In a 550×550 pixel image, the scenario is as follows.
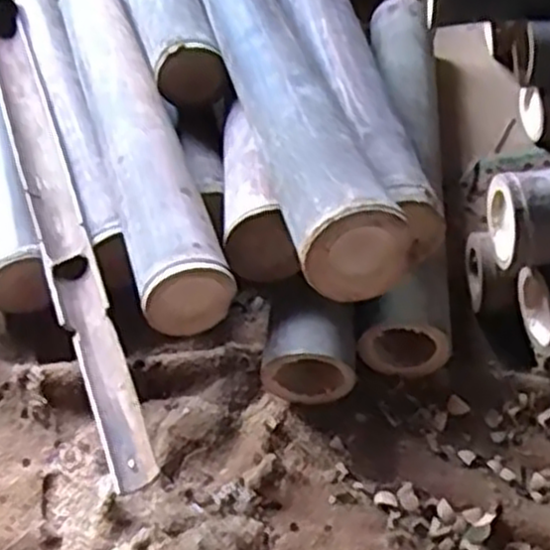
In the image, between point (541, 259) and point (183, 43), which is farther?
point (183, 43)

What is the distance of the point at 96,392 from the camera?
24.78 inches

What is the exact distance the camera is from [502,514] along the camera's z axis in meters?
0.607

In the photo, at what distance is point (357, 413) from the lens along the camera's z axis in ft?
2.214

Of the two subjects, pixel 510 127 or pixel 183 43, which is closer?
pixel 183 43

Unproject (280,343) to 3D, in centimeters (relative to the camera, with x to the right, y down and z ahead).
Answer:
(0.4, 5.6, 65.9)

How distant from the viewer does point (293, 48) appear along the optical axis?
2.269ft

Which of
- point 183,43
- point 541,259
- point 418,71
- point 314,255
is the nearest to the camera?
point 314,255

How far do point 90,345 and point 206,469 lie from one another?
5.52 inches

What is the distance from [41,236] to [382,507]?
38.2cm

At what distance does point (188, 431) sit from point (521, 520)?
0.267 m

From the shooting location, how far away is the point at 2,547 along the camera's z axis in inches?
24.20

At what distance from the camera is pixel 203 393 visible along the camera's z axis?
0.686m

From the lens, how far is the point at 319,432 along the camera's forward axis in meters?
0.670

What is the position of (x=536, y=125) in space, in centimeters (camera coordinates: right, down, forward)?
(29.1, -16.7, 89.6)

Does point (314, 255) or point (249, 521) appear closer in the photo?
point (314, 255)

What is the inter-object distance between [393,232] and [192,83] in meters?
0.364

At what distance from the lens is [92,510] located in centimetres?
63.1

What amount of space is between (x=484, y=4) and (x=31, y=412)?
1.925 ft

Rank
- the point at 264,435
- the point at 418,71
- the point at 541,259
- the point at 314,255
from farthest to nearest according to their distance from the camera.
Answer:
the point at 418,71 → the point at 264,435 → the point at 541,259 → the point at 314,255

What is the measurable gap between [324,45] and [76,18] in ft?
1.027

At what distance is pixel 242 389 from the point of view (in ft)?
2.267

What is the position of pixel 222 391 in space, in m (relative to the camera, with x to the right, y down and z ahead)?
(-0.045, 0.100, 0.687)
